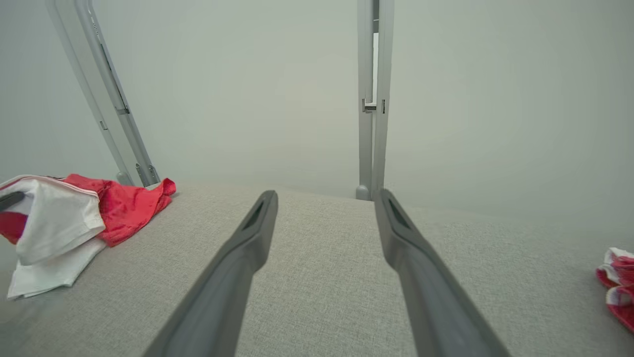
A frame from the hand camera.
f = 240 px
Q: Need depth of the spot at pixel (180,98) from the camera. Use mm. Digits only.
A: 889
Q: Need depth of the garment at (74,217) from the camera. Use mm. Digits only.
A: 378
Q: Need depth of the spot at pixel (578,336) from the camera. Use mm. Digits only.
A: 211
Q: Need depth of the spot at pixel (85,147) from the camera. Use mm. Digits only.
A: 903
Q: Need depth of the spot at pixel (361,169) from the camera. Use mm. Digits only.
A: 741
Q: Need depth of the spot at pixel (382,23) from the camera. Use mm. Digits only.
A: 554
